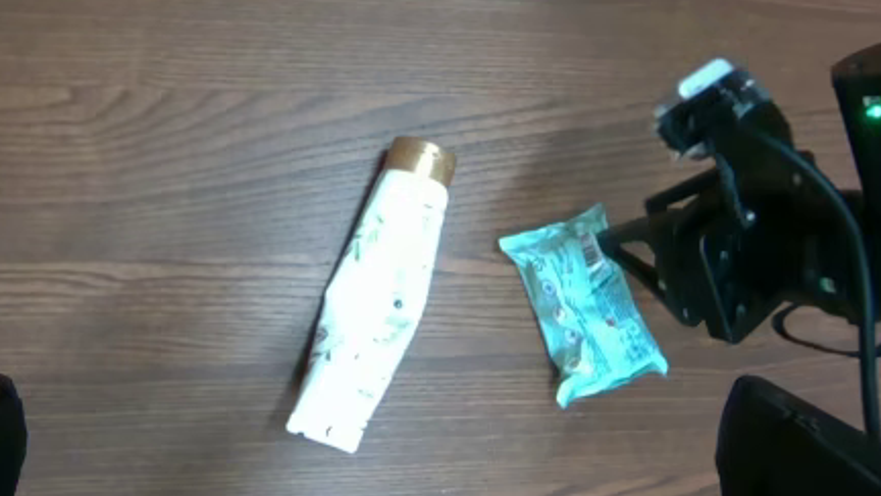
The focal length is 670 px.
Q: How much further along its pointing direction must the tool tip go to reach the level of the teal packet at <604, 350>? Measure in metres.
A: 0.299
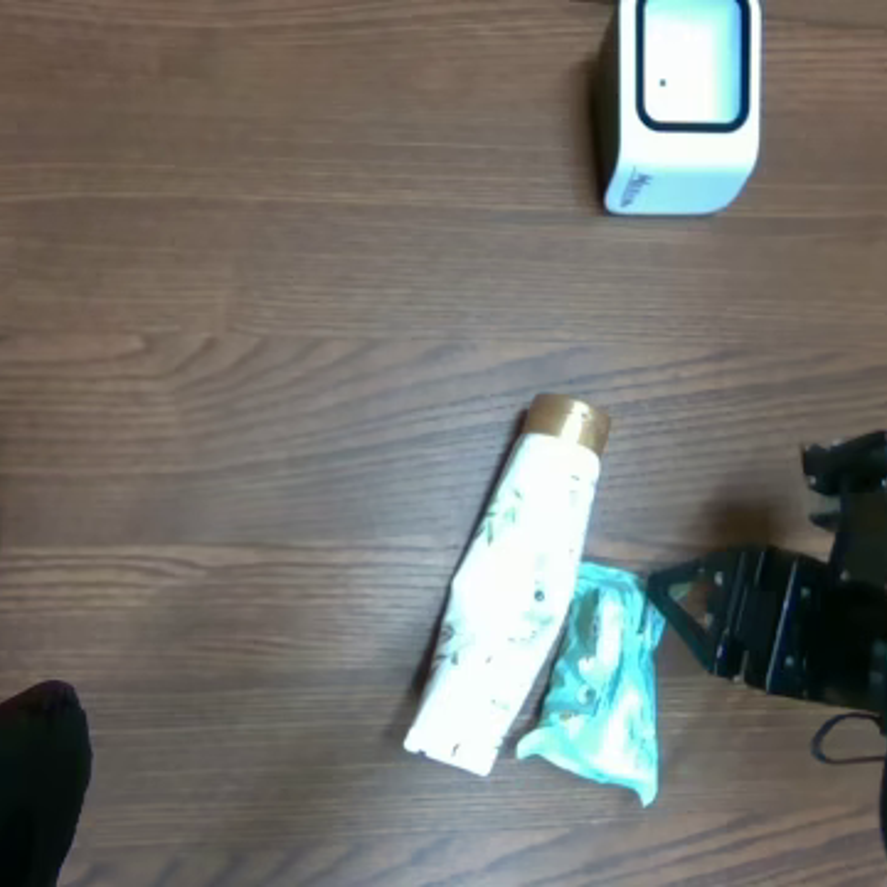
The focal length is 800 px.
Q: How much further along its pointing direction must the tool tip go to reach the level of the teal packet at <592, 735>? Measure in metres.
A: 0.245
